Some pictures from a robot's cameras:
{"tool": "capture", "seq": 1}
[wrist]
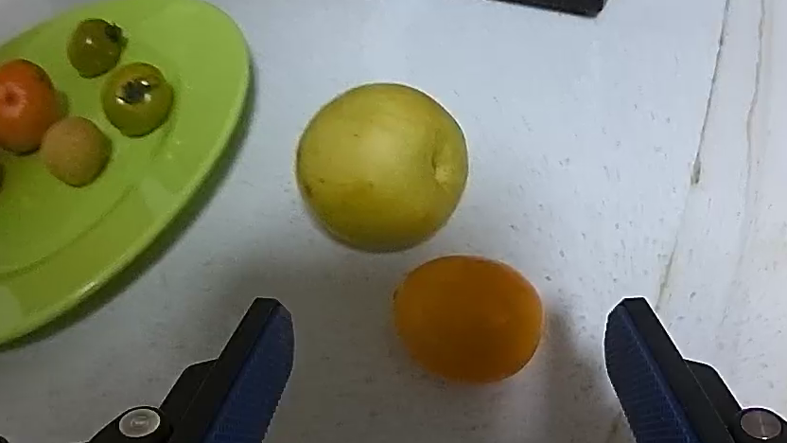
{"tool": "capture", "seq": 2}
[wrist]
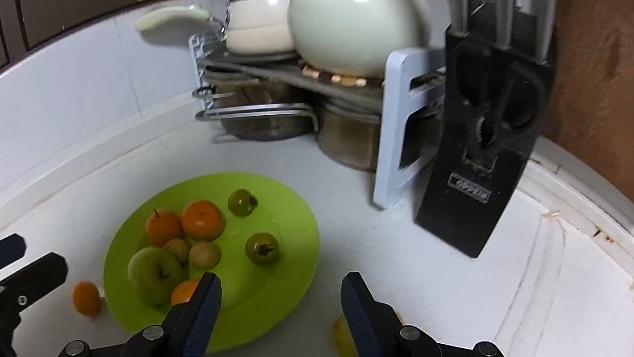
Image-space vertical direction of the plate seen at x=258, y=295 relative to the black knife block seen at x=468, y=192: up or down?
Down.
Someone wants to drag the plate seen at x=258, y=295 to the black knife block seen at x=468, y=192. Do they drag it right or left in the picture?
Right.
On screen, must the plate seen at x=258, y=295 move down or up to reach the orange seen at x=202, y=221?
Up.
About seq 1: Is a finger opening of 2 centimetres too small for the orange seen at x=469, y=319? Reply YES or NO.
YES.
